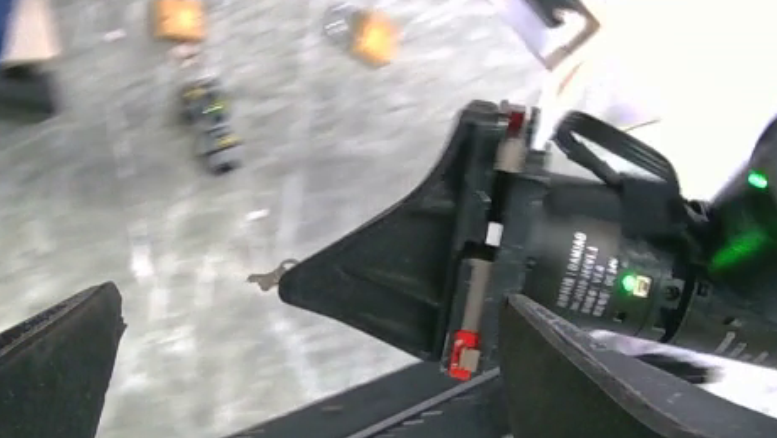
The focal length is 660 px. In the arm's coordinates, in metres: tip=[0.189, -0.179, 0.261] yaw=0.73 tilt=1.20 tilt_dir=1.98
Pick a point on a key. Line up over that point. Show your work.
Key: at (206, 124)
Spot straight below the gripper: (19, 332)
Error right in the image ≈ 0.100 m
Error up in the image ≈ 0.137 m
Image right, in the arm's axes = (cos(yaw), sin(yaw)) = (cos(0.73), sin(0.73)) = (0.745, 0.667)
Image up, in the arm's axes = (-sin(yaw), cos(yaw)) = (-0.667, 0.745)
Move = error right × image right + error up × image up = 0.100 × (0.745, 0.667) + 0.137 × (-0.667, 0.745) = (-0.017, 0.169) m
Target = tip + move = (0.189, -0.179) + (-0.017, 0.169) = (0.172, -0.010) m
Distance to move = √((-0.017)² + 0.169²) = 0.170 m
Lined up before moving (within 0.02 m)? 0.170 ≥ 0.02, so no
